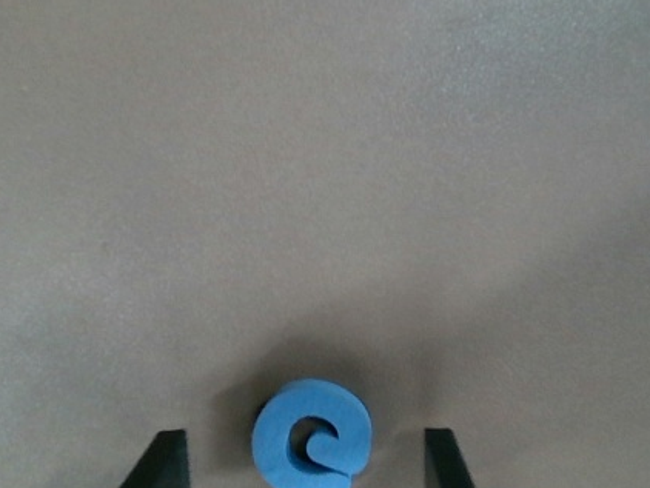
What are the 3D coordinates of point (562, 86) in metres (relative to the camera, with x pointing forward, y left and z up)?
(0.155, -0.063, 0.042)

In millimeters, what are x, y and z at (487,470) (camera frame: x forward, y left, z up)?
(165, -45, -63)

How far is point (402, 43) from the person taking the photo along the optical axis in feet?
0.514

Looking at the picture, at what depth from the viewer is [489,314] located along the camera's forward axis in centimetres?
16.1

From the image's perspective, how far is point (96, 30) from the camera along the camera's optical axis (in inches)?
6.39

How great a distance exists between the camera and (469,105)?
15.7 centimetres

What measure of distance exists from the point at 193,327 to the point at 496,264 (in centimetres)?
8.5

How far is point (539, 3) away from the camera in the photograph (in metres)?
0.153

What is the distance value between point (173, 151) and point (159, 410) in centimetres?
7.3

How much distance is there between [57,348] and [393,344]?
3.72 inches

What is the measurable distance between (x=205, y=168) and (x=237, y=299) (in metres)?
0.037

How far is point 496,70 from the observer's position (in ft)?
0.510

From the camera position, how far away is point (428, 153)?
0.520ft

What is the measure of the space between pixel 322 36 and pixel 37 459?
14.4 cm

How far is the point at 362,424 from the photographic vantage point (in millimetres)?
156

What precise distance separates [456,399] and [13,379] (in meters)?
0.126

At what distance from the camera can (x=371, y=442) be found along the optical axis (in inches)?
6.55

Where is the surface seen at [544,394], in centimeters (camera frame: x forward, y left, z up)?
(16.2, -6.0, -4.1)
